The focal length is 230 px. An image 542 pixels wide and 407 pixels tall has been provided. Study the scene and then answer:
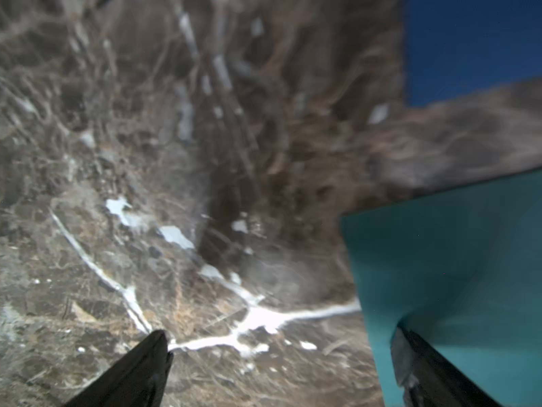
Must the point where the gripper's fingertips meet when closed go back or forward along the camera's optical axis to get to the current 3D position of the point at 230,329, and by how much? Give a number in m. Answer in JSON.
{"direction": "forward", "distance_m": 0.018}

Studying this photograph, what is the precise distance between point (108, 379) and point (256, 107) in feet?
0.281

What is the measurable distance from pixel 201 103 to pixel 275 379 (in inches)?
5.21

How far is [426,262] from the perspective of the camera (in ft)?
0.253

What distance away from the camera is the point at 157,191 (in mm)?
86

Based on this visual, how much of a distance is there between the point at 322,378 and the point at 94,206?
130mm

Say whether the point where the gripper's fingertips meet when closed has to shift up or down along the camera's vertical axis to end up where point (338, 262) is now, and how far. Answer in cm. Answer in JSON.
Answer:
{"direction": "up", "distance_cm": 3.2}

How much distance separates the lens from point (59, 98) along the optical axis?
0.077m

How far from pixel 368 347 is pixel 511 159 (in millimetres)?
85

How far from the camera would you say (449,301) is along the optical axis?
8.2 centimetres

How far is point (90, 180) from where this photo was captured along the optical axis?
0.089m

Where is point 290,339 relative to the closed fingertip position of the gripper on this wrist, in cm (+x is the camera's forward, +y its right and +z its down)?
(1.4, 0.5, 0.8)

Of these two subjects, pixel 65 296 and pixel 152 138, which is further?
pixel 65 296

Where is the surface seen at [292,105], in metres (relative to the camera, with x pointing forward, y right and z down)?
(0.065, 0.006, -0.026)

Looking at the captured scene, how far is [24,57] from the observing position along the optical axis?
74mm

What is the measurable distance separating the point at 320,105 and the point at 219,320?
9.9cm

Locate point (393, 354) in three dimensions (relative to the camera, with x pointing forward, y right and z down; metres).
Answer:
(0.091, 0.051, 0.058)

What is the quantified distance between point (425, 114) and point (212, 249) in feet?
0.272

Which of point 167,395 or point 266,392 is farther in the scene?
point 167,395

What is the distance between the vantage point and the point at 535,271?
0.071 m

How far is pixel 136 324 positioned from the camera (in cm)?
12.4

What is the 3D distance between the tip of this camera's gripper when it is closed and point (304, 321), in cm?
1.3

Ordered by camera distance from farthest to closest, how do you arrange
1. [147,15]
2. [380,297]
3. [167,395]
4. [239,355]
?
[167,395] > [239,355] > [380,297] > [147,15]

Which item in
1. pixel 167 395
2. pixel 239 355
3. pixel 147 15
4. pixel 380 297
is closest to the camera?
pixel 147 15

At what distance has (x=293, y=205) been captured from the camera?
7.8 centimetres

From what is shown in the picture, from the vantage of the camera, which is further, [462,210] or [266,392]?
[266,392]

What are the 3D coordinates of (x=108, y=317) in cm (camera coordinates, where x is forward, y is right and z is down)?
(12.5, -8.8, 5.7)
